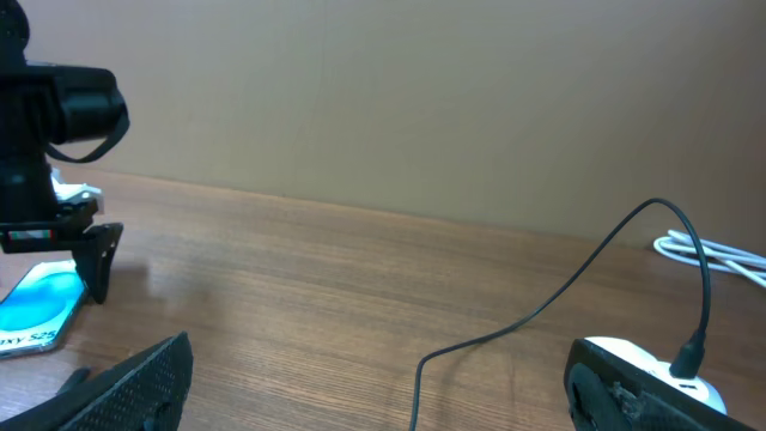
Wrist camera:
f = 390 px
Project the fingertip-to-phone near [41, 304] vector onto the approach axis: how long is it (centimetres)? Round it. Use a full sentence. Ignoring sideways offset, the phone near [41, 304] is ahead of the fingertips along the gripper's pointing direction by 23cm.
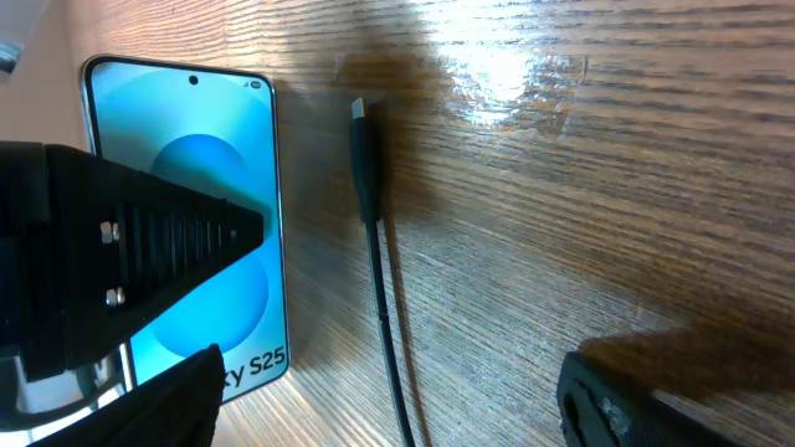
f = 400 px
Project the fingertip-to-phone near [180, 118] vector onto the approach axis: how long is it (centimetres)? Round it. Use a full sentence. Ignoring sideways offset, the phone near [180, 118] is ahead of the fingertips along the gripper's pointing direction by 8cm.
